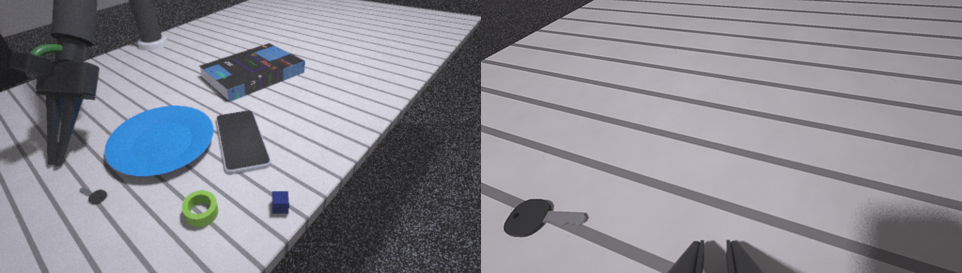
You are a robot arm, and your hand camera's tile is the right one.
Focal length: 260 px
Query: Looking down the gripper's axis, how far ahead of the tips is the key, in millimeters? No need to be exact.
Result: 27 millimeters
Query: Relative to the claw's center line in the wrist camera, how far up or down is the key, in millimeters? No need to be exact.
Result: up 10 millimeters
